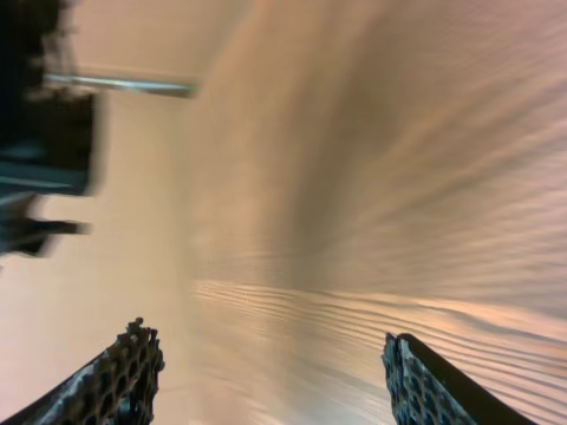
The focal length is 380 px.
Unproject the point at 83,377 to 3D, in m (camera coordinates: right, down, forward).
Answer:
(-0.035, 0.029, 0.067)

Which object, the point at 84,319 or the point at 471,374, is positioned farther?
the point at 84,319

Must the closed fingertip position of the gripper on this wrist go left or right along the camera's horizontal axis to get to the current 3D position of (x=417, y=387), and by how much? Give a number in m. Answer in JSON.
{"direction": "right", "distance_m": 0.029}

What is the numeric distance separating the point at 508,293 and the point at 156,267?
71.3cm

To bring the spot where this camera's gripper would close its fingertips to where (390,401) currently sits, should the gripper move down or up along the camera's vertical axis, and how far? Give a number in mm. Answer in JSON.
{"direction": "down", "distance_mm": 106}

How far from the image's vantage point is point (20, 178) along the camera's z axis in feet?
0.566

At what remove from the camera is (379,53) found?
282mm

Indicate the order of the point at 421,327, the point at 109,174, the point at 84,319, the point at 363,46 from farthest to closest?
the point at 109,174
the point at 84,319
the point at 363,46
the point at 421,327

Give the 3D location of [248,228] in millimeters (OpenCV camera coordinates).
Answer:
(-46, 21, 504)

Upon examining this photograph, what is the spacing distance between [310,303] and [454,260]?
0.577ft

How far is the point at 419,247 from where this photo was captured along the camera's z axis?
255 millimetres

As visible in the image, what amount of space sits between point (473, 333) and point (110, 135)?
78.6 centimetres

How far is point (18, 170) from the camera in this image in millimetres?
171

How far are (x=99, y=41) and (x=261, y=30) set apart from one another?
0.348 meters

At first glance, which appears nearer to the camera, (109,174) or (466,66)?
(466,66)

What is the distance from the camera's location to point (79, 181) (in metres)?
0.184

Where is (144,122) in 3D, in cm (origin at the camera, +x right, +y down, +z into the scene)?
(-30.7, -20.0, 84.3)

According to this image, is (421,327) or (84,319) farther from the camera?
(84,319)

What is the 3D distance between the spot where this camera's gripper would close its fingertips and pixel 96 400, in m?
0.044

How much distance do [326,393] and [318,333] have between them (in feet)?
0.179

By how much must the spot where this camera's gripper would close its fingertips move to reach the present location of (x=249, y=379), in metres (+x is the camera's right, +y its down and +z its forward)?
(-0.045, 0.193, 0.426)

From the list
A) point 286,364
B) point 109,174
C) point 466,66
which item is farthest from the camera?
point 109,174

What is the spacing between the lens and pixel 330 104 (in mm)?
339

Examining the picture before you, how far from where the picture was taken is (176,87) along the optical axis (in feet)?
2.682

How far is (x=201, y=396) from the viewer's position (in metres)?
0.733

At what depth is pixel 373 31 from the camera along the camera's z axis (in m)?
0.288
